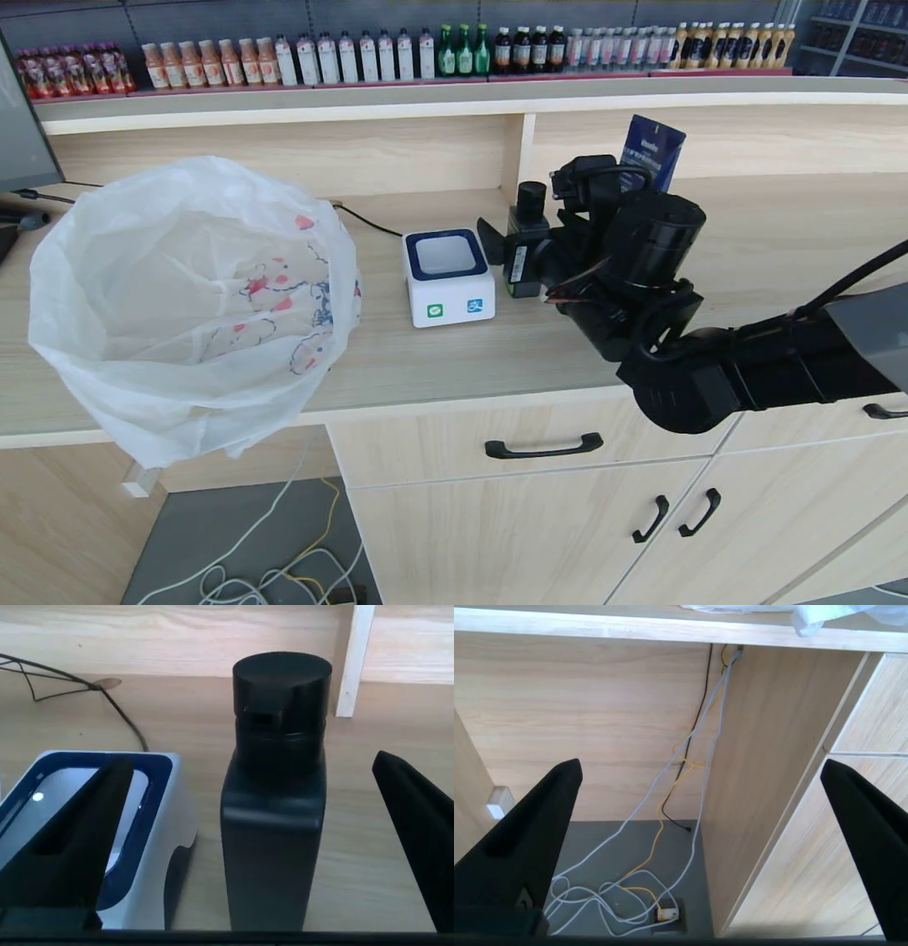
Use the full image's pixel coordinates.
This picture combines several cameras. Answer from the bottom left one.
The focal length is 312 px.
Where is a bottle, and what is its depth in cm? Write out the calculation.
Location: (273, 828)
Endpoints: (223, 789), (326, 793)
Size in pixels = sqrt((326 - 223)**2 + (793 - 789)**2) = 103 px
True size ~ 3.5 cm
Depth = focal length * true size / size in pixels = 312 * 3.5 / 103 = 10.6 cm
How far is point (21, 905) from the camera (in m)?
0.062
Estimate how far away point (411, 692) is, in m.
0.367
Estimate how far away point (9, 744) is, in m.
0.341
